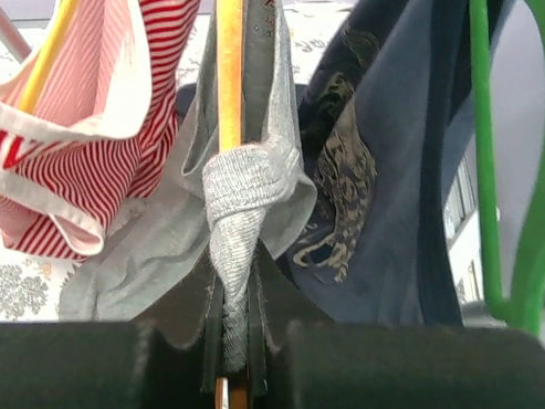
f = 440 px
> I'm trying to tell which is farther from the camera, the spot at column 205, row 321 or the spot at column 118, row 12.
The spot at column 118, row 12
> In the actual world, the spot at column 118, row 12 is how far from the spot at column 116, row 90?
About 5.6 cm
> Would the spot at column 191, row 254 be farther from the viewpoint than the spot at column 116, row 150? Answer yes or no.
Yes
> Along the camera's viewing axis, how much farther is the spot at column 509, row 104 than the spot at column 517, row 273?
About 42.5 cm
> how far the spot at column 517, row 273 from the spot at column 205, row 321
About 12.3 cm
> From where this photo was taken, how far away is the spot at column 116, row 90?
About 31.8 cm
